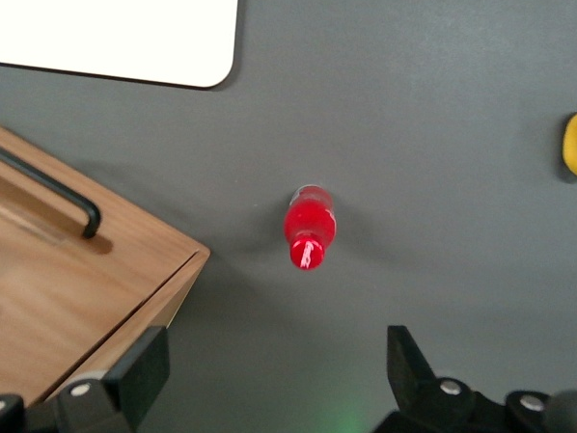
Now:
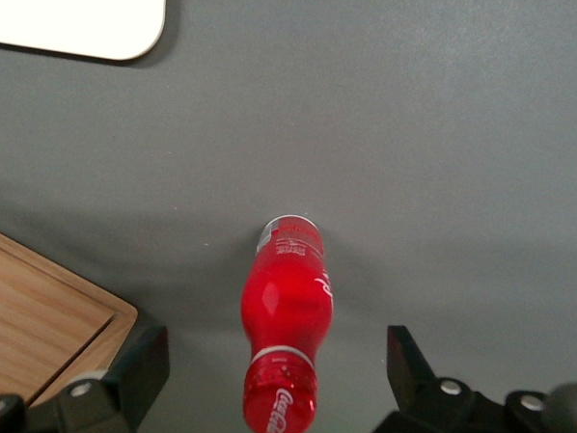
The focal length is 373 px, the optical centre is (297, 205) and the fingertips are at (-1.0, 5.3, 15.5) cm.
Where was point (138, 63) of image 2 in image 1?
[214, 88]
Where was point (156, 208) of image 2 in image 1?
[223, 181]
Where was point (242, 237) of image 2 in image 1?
[279, 200]
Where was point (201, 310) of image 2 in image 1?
[251, 249]
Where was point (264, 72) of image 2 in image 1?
[295, 93]
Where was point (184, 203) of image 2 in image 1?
[241, 178]
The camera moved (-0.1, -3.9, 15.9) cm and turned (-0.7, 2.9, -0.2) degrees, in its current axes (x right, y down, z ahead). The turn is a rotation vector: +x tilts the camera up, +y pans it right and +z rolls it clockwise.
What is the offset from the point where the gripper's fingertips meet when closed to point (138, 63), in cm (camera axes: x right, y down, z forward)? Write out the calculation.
Match in image 1: (214, 88)
Lens distortion: small
With the camera's turn undone = (214, 88) rotated by (0.7, -2.9, 0.2) degrees = (194, 81)
Parallax in x = 194 - 138 = 56 px
Pixels from centre = 194 - 297 = -103 px
Depth = (focal length · move right - pixels from centre · move ahead) / parallax = (373 · (-0.1) - (-103) · 15.9) / 56 = (-37.3 - (-1637.7)) / 56 = 1600.4 / 56 = 28.6 cm
Right of the camera ≈ -12.3 cm
Down from the camera ≈ -11.1 cm
From the fingertips = (right, down, depth) - fingertips = (-12.3, -11.1, 28.6) - (-1.0, 5.3, 15.5) = (-11.3, -16.4, 13.1) cm
Between the fingers? no
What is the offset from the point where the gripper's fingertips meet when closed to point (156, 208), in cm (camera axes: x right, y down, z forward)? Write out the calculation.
Match in image 1: (223, 181)
Lens distortion: small
With the camera's turn undone = (223, 181) rotated by (0.7, -2.9, 0.2) degrees = (203, 176)
Parallax in x = 203 - 156 = 47 px
Pixels from centre = 203 - 297 = -94 px
Depth = (focal length · move right - pixels from centre · move ahead) / parallax = (373 · (-0.1) - (-94) · 15.9) / 47 = (-37.3 - (-1494.6)) / 47 = 1457.3 / 47 = 31.0 cm
Right of the camera = (x - centre x) · depth / focal length = (156 - 297) · 31.0 / 373 = -11.7 cm
Down from the camera = (y - centre y) · depth / focal length = (208 - 205) · 31.0 / 373 = 0.2 cm
From the fingertips = (right, down, depth) - fingertips = (-11.7, 0.2, 31.0) - (-1.0, 5.3, 15.5) = (-10.7, -5.1, 15.5) cm
Between the fingers? no
